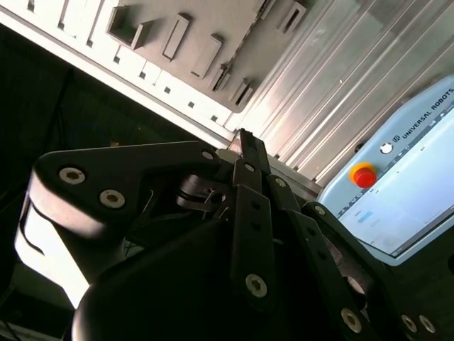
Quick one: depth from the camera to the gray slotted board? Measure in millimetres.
Approx. 351 millimetres
